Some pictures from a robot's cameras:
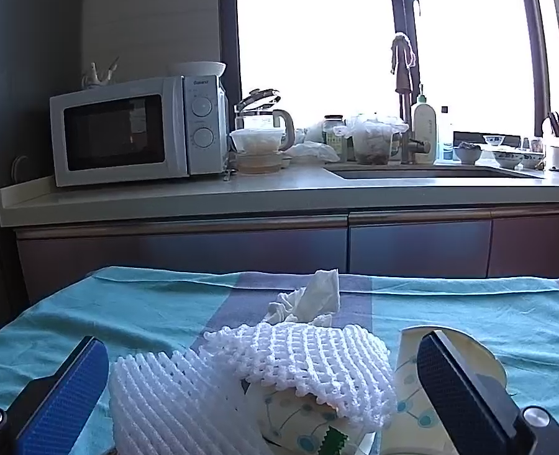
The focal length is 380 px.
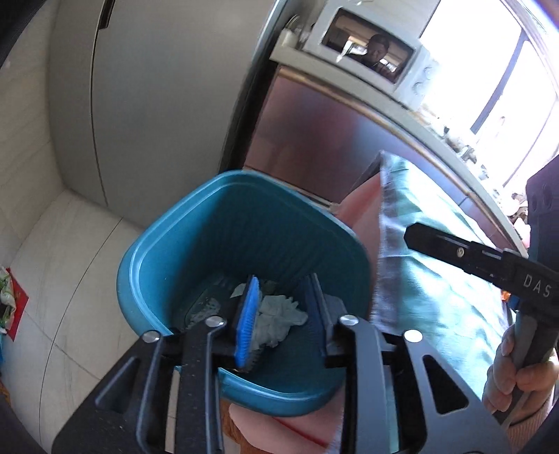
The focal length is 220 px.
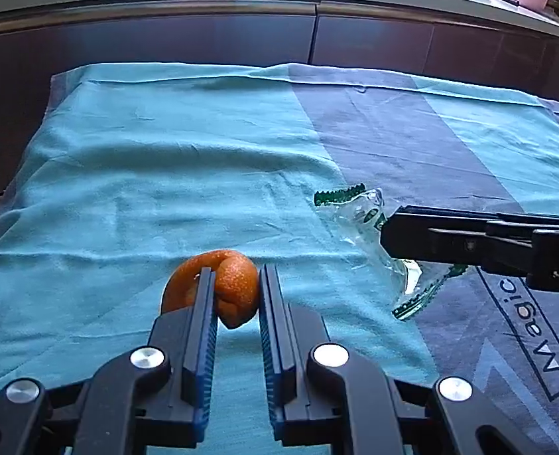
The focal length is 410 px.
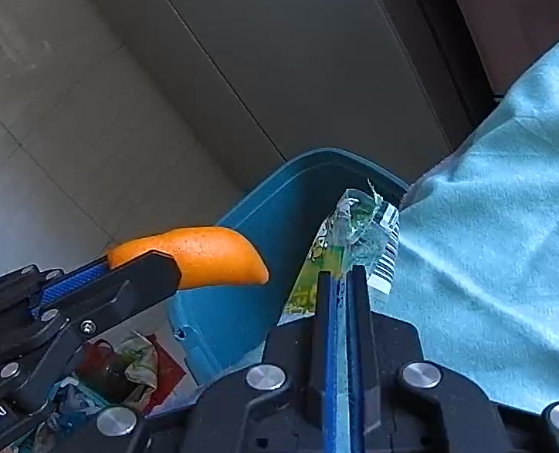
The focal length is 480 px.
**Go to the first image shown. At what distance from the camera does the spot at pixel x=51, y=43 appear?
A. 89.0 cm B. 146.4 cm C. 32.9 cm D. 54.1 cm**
A. 89.0 cm

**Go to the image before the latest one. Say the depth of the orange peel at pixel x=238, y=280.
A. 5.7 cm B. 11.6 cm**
B. 11.6 cm

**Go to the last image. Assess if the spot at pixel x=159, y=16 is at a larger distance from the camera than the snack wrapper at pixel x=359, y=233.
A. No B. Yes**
B. Yes

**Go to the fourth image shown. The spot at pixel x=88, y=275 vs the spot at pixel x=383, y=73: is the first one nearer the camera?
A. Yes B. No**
A. Yes

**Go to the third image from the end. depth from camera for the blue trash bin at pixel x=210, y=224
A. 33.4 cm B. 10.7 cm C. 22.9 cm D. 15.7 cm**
C. 22.9 cm

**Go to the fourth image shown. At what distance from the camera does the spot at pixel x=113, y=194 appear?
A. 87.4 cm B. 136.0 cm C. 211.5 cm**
B. 136.0 cm

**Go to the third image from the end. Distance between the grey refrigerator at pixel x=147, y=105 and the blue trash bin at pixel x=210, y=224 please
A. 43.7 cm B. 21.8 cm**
A. 43.7 cm

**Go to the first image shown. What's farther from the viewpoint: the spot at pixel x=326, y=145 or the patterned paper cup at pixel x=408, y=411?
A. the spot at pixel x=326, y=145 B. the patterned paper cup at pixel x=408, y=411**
A. the spot at pixel x=326, y=145

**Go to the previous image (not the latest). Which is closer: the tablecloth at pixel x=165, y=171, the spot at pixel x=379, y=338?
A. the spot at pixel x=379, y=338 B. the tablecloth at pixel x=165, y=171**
A. the spot at pixel x=379, y=338

